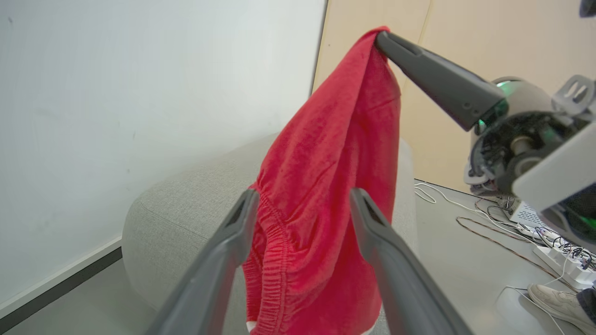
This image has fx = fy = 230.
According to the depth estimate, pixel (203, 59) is 724 mm from the camera.
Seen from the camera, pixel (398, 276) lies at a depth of 67 mm.
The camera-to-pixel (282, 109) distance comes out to 1341 mm.
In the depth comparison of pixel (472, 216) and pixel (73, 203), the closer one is pixel (73, 203).
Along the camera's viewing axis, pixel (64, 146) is 465 mm out.
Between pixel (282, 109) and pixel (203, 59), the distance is 653 mm.
